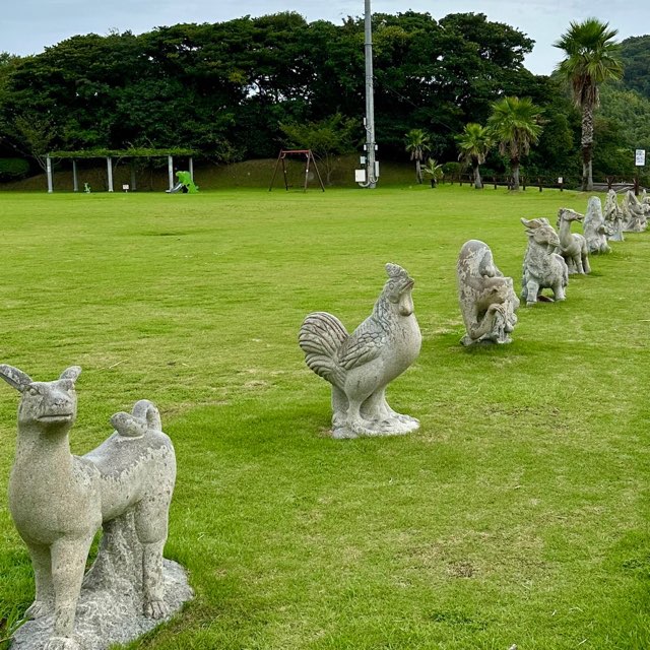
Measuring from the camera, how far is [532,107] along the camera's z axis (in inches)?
1767

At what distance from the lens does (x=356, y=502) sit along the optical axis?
18.7ft

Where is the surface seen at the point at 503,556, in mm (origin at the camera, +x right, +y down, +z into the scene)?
(1003, 1301, 4945)

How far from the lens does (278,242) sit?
70.2 ft

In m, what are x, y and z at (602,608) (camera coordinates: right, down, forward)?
(1.37, 1.40, 4.35)

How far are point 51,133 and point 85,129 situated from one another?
2381 mm

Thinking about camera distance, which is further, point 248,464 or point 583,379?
point 583,379

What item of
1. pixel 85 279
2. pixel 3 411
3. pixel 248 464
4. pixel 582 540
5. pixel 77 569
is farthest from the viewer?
pixel 85 279

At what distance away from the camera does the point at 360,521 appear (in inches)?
214

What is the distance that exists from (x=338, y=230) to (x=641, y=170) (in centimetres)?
4540

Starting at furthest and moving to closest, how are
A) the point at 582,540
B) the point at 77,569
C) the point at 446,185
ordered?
1. the point at 446,185
2. the point at 582,540
3. the point at 77,569

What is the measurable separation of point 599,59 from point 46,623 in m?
40.1

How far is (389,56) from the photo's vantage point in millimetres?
54844

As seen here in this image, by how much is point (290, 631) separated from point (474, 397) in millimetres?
4233

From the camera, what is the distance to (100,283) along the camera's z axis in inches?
596

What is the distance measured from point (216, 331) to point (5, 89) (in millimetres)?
49143

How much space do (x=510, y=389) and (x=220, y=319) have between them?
487 cm

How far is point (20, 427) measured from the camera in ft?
11.8

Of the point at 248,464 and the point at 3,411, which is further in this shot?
the point at 3,411

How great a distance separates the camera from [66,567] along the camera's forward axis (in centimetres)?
372

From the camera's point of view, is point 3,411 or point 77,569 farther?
point 3,411

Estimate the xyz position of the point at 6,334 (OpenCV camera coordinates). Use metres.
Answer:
(-3.99, 0.12, 11.02)

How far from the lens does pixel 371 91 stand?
154 ft
